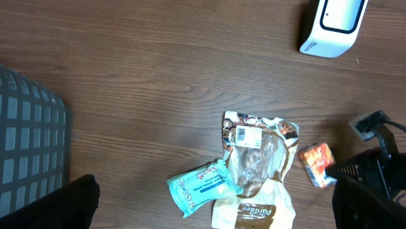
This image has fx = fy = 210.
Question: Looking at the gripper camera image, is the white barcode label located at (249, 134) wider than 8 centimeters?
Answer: No

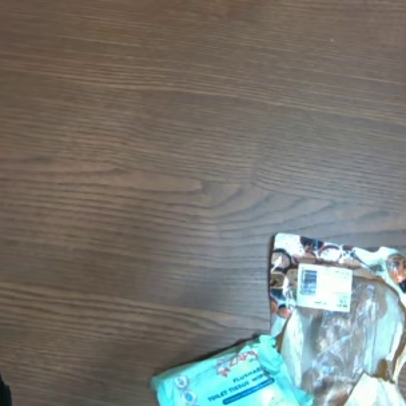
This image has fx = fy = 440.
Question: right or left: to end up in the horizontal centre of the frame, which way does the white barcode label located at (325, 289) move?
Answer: Left

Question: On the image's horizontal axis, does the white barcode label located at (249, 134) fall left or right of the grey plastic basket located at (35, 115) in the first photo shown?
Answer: Right

